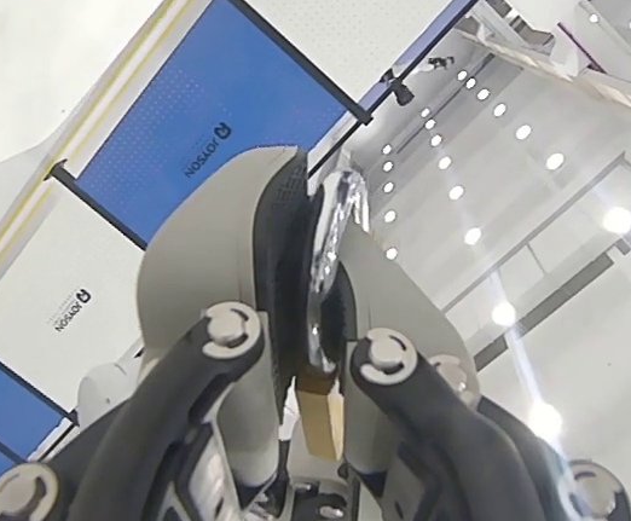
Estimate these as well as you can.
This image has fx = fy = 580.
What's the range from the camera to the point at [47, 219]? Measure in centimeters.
Roughly 402.6 cm from the viewpoint.
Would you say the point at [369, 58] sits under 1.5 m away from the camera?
no
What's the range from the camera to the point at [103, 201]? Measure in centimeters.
It's 397.2 cm away.
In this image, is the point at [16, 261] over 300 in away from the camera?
no
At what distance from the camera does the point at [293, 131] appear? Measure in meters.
That's 3.430 m.
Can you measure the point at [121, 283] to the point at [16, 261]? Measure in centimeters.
It's about 78.6 cm.
